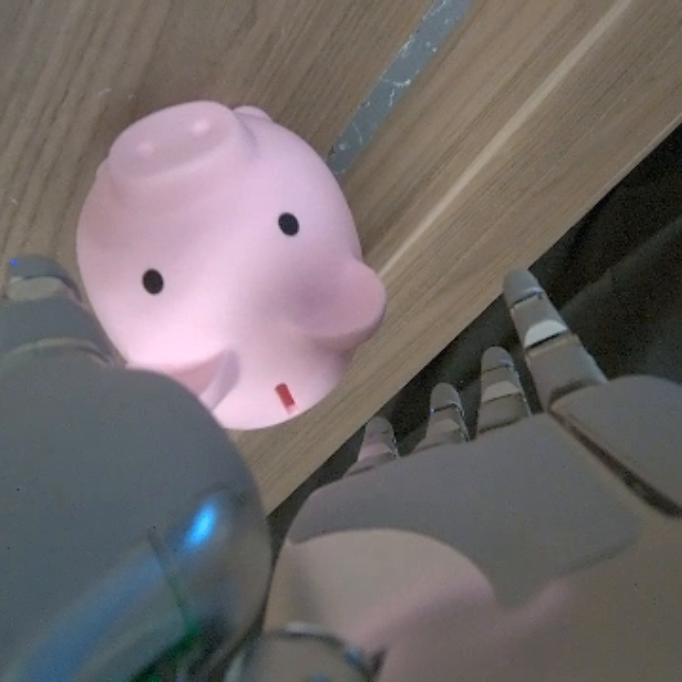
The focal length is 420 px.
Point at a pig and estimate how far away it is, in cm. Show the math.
Pixel: (218, 243)
Edges: (99, 169), (355, 348)
Size in pixels = sqrt((355 - 99)^2 + (348 - 169)^2) = 312 px
Physical size: about 11.0 cm
Depth = focal length * physical size / size in pixels = 420 * 11.0 / 312 = 14.8 cm
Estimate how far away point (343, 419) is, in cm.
49.0
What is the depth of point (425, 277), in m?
0.371
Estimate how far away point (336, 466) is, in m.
0.547
